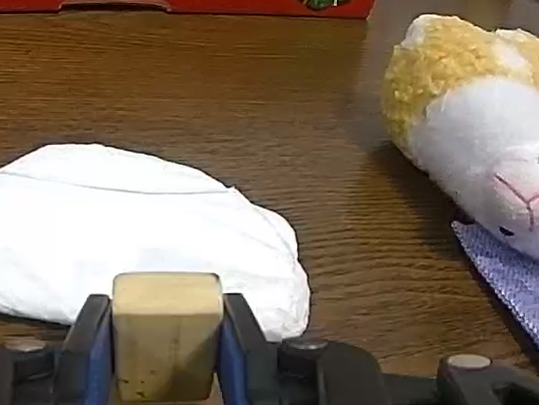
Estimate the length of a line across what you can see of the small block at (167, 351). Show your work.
True size ≈ 2.6 cm
Opposite edges: (167, 273), (167, 401)
Size in pixels = 401 - 273 = 128 px
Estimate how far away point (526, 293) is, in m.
0.222
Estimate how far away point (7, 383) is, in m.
0.088
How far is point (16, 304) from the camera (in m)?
0.186
